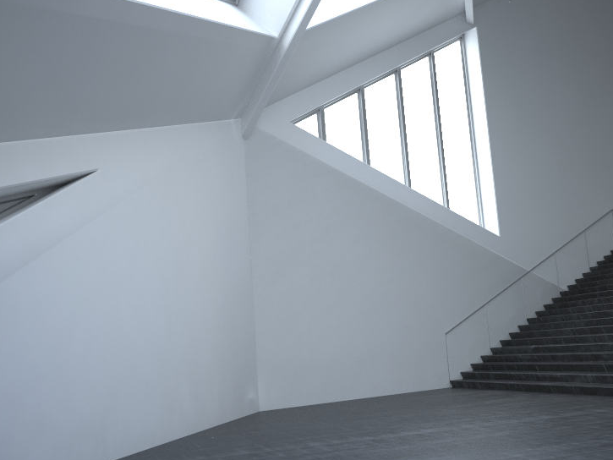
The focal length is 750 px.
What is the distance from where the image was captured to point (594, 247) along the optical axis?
72.0 ft

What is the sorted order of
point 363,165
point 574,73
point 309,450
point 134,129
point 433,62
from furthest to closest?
point 574,73, point 433,62, point 363,165, point 134,129, point 309,450

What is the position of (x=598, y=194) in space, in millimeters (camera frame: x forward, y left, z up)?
(22469, -8802, 1084)

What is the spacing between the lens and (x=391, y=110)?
1909 cm

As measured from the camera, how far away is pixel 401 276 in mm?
17529

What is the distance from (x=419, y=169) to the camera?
1931 cm

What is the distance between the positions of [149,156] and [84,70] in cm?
272

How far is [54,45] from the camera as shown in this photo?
7.73 metres

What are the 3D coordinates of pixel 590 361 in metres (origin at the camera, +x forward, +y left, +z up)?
(14.74, -5.62, -2.60)

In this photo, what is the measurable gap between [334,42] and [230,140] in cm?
335

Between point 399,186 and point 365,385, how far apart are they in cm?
480

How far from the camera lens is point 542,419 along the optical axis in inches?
396

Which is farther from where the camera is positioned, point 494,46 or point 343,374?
point 494,46

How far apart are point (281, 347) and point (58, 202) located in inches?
299

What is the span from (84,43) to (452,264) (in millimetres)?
12326

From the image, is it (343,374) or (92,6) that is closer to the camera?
(92,6)

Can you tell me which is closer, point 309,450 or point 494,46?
point 309,450

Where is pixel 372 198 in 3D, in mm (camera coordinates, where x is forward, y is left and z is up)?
(17448, -1538, 739)

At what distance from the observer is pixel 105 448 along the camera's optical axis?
354 inches

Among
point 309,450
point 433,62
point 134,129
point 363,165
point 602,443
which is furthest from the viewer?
point 433,62

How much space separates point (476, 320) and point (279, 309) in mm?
5786

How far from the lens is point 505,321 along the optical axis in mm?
19268

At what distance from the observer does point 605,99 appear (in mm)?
23550
